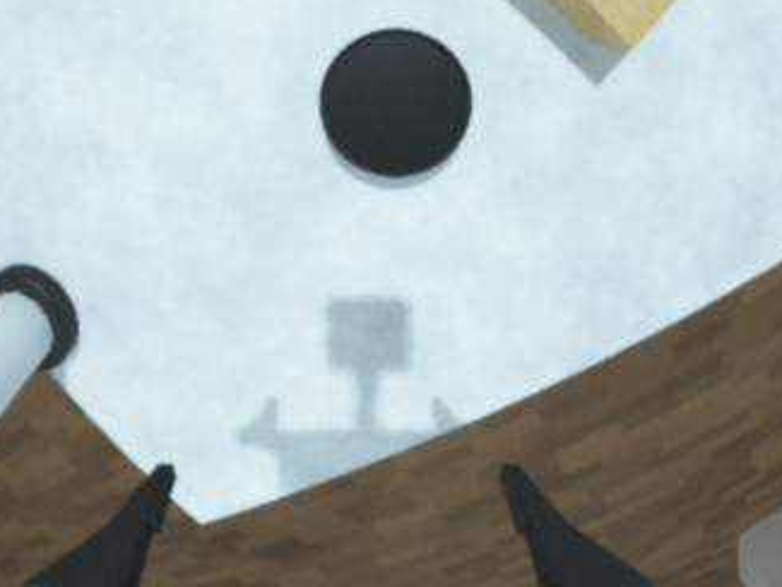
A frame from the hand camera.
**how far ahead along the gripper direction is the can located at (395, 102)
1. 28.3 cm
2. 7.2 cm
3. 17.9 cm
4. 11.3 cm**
3

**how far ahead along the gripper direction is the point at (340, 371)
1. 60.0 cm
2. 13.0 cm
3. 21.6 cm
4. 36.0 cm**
3

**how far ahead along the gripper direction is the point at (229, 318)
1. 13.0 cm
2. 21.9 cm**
2

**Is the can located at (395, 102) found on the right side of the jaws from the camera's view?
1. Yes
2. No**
1

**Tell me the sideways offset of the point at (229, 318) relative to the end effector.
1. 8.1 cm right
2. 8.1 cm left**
2

